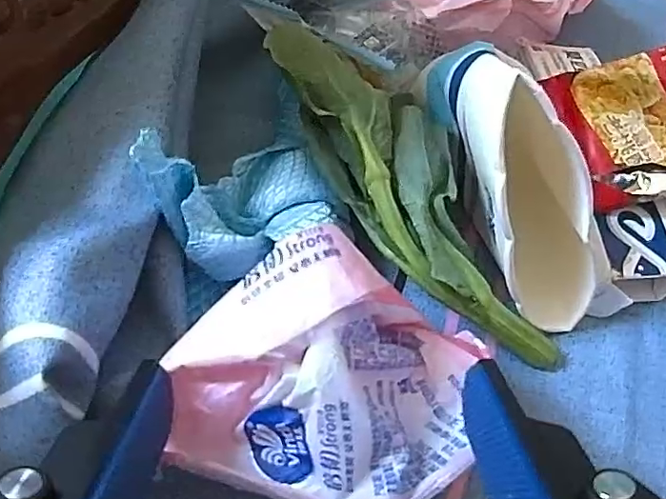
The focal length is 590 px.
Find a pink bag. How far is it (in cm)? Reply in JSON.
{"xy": [314, 388], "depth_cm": 11.0}
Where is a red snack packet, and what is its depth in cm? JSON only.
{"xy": [658, 117], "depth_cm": 18.8}
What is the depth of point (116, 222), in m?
0.148
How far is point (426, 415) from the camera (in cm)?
11.4
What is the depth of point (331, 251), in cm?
12.2
